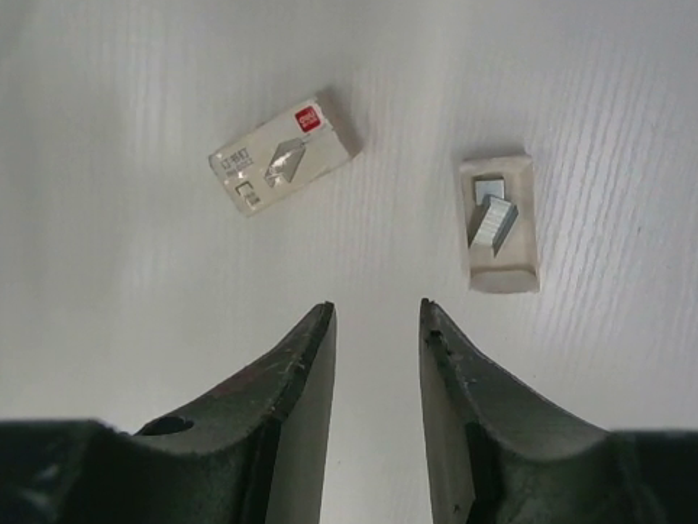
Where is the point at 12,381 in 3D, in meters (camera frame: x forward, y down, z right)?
(0.320, 0.064, -0.181)

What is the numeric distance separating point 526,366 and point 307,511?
0.618 feet

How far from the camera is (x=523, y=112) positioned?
0.736 ft

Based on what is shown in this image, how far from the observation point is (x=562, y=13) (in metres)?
0.210

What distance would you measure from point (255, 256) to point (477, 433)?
0.687 feet

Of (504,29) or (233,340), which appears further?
(233,340)

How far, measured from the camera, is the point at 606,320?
9.67 inches

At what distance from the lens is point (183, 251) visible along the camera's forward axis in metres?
0.275

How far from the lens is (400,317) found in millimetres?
264

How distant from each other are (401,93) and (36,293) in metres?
0.210

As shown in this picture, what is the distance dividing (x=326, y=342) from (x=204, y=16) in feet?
0.584

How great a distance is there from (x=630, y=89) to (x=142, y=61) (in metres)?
0.205

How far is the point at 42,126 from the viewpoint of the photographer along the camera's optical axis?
268 millimetres

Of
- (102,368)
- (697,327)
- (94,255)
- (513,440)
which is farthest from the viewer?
(102,368)

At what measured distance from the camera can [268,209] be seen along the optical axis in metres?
0.259

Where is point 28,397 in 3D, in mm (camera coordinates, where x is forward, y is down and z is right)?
(322, 73, -174)

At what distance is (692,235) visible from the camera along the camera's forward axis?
22.7cm

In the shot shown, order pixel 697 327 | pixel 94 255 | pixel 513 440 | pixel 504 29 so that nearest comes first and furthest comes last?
pixel 513 440 < pixel 504 29 < pixel 697 327 < pixel 94 255

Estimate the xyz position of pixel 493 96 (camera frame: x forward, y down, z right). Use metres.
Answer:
(0.225, -0.068, 0.059)

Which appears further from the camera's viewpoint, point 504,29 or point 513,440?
point 504,29

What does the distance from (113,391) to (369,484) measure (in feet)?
0.469

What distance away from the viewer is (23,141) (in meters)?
0.272

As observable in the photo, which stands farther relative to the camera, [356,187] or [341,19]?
[356,187]
